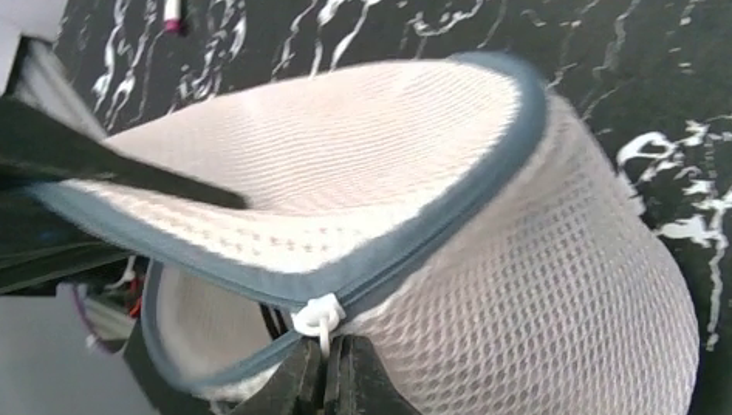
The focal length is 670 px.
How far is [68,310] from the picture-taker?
0.615 meters

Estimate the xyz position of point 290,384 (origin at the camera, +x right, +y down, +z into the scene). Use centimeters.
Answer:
(-1.2, 2.9, 10.6)

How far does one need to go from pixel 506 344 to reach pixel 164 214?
0.085m

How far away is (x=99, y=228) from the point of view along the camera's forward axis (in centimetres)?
14.6

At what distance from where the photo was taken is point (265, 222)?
0.497 feet

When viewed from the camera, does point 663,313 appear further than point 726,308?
No

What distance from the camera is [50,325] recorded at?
63.8 centimetres

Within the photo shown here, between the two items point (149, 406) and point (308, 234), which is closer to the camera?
point (308, 234)

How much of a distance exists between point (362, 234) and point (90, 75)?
55.6cm

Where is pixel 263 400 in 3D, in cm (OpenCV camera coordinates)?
(-1.5, 2.9, 9.8)

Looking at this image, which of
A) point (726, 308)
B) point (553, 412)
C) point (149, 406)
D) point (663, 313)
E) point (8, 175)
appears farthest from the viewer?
point (149, 406)

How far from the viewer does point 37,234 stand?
144 millimetres

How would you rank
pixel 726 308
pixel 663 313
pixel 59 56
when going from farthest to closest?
pixel 59 56
pixel 726 308
pixel 663 313

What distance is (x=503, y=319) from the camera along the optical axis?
0.521 ft

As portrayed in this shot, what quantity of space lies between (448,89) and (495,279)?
0.058m

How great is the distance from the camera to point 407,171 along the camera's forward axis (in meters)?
0.164

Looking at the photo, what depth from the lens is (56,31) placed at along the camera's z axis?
2.348ft

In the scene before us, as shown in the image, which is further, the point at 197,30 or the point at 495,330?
the point at 197,30

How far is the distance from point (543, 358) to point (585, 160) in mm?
54

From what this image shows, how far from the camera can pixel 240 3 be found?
481mm

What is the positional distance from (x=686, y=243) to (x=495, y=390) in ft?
0.484

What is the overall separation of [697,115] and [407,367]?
188 millimetres

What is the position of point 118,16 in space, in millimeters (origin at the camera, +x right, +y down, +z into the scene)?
(-215, -165, 599)
